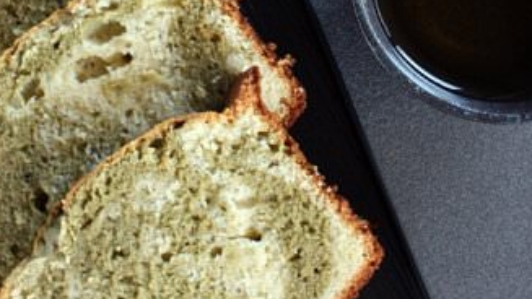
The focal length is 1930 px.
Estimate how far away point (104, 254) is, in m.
0.442
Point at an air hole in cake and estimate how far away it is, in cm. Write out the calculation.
Pixel: (101, 65)
Opposite edges: (75, 73), (132, 57)
Apparent size = sqrt((132 - 75)^2 + (73 - 57)^2) = 59 px
Actual size ≈ 1.4 cm
Distance from the camera = focal length * actual size / apparent size = 1930 * 1.4 / 59 = 45.8 cm
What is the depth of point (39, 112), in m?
0.447
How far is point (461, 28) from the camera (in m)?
0.448
